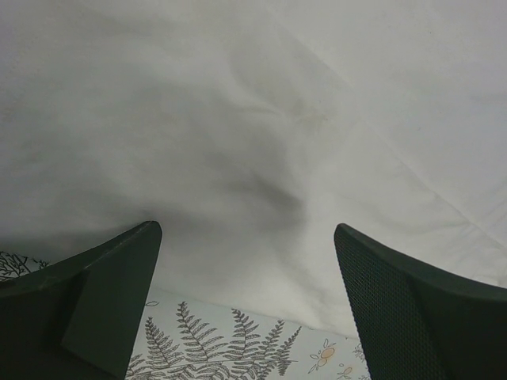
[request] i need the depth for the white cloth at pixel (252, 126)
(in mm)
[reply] 151
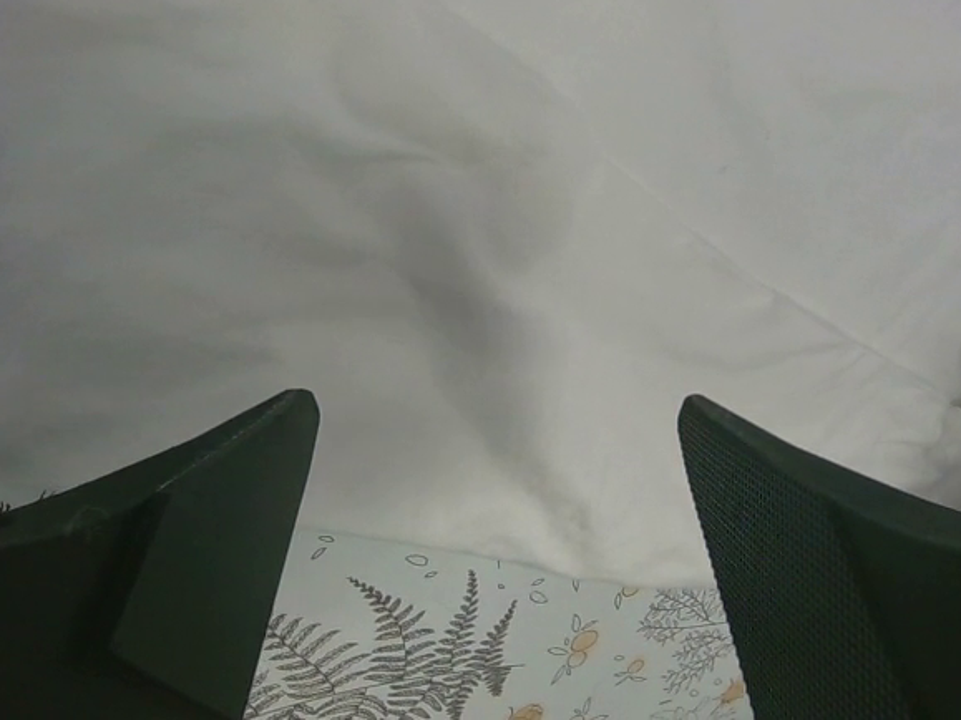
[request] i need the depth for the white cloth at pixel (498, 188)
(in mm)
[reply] 178
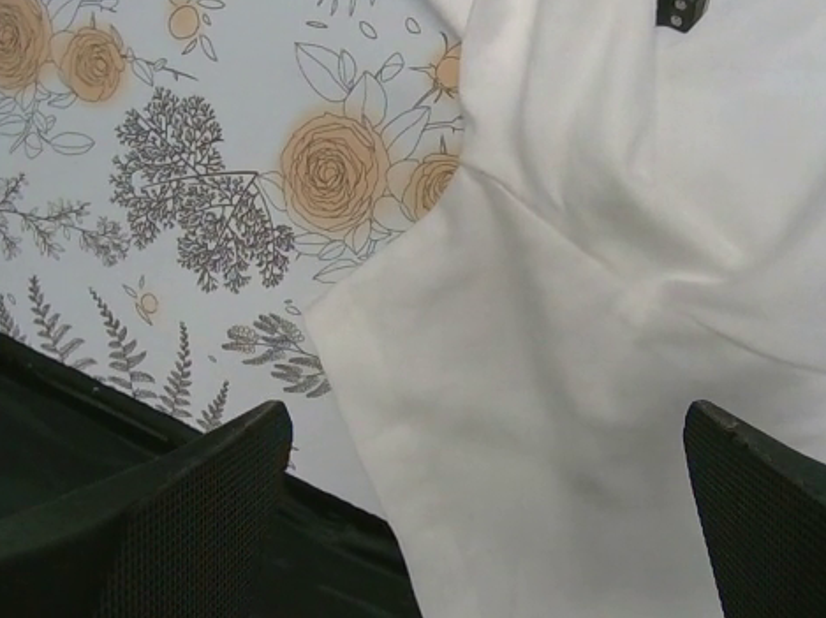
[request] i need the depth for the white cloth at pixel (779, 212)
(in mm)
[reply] 196
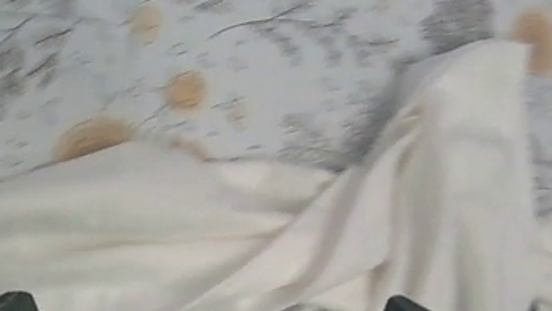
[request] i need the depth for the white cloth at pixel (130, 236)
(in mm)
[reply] 299
